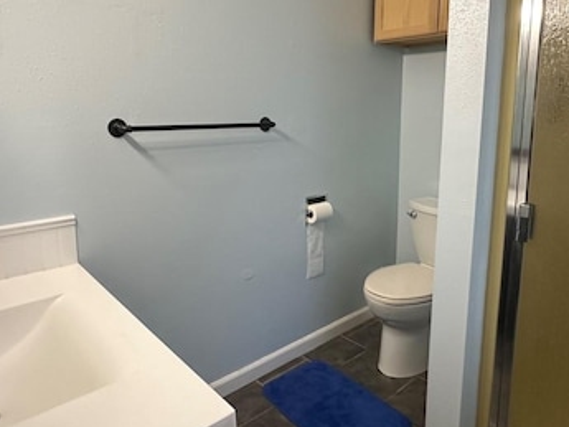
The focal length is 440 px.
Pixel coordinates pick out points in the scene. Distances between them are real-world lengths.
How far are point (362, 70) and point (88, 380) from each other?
1.82m

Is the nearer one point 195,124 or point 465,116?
point 465,116

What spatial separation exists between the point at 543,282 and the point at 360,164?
3.74ft

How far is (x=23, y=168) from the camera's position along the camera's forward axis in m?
1.30

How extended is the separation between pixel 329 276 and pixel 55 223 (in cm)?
136

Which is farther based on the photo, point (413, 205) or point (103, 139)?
point (413, 205)

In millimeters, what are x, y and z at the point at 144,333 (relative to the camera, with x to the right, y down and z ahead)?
(-301, 252, 976)

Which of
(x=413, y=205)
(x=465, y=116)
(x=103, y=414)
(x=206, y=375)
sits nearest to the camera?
(x=103, y=414)

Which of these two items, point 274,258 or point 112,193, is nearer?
point 112,193

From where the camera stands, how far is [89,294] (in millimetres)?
1196

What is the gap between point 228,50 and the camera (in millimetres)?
1652

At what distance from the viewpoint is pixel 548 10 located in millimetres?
1177

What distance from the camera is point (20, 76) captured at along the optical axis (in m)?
1.24

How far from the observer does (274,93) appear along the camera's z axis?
1843mm

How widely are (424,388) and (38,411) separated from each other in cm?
159

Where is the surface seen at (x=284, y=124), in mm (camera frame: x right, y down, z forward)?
(1, -406, 1915)

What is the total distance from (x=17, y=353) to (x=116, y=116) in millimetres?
742

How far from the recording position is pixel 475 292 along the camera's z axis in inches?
55.6

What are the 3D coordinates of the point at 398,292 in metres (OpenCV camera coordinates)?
(0.50, 0.34, 1.97)

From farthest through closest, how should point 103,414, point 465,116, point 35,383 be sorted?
point 465,116
point 35,383
point 103,414

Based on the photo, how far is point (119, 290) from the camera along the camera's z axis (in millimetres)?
1577

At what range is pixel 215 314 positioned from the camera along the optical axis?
1879 millimetres

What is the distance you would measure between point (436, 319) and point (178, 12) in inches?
54.5
